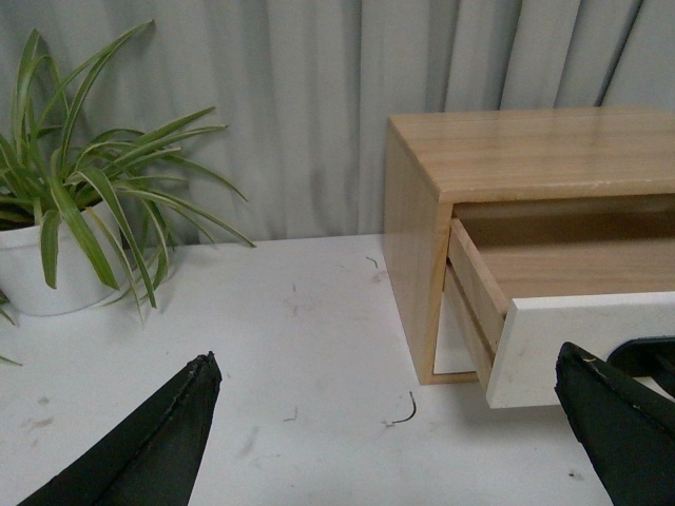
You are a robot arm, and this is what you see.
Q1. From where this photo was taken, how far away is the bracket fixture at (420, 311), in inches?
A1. not in this picture

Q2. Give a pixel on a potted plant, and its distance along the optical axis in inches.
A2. (63, 211), 17.7 inches

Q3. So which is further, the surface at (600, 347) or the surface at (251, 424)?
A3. the surface at (251, 424)

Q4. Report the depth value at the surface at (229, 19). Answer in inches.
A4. approx. 20.7 inches

